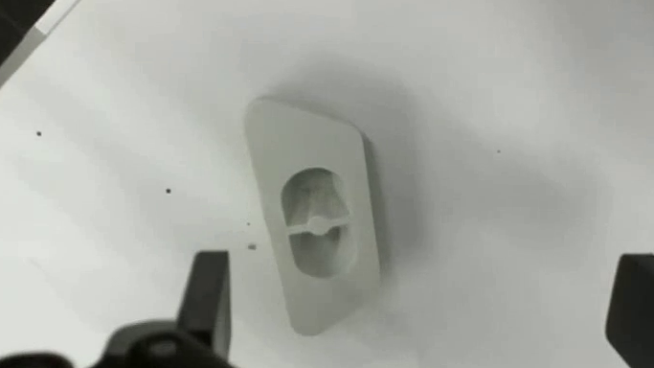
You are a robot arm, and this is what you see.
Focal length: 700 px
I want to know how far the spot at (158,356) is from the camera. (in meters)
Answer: Its depth is about 0.108 m.
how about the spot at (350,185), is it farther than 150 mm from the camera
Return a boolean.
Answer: True
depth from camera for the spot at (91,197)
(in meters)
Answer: I'd say 0.236 m.
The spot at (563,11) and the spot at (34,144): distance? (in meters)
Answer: roughly 0.170 m
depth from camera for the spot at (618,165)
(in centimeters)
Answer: 24.8 cm.
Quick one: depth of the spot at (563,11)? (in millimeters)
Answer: It's about 219 mm away.
